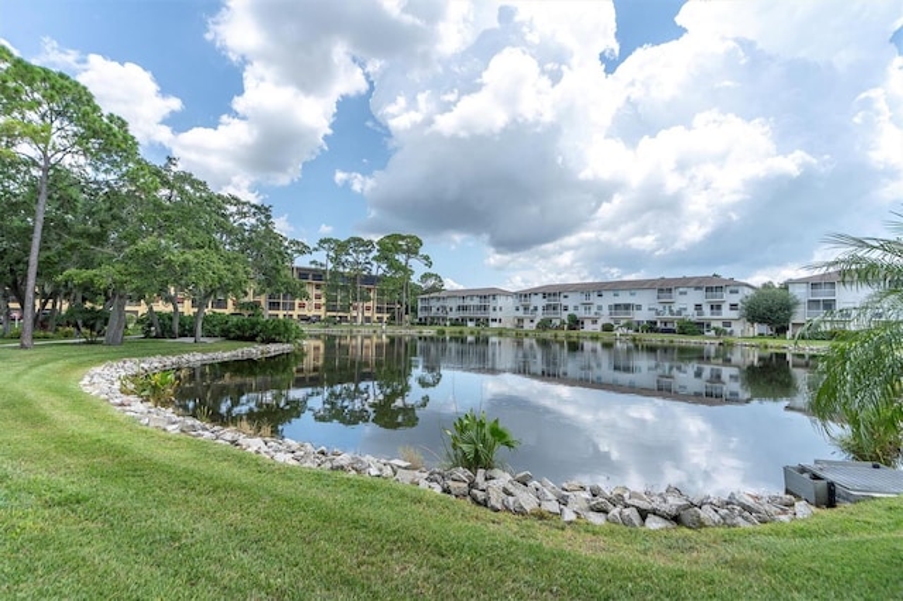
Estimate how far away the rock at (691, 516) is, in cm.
478.5
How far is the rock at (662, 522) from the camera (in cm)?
465.4
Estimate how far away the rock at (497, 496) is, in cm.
484.4
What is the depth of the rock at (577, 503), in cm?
525.0
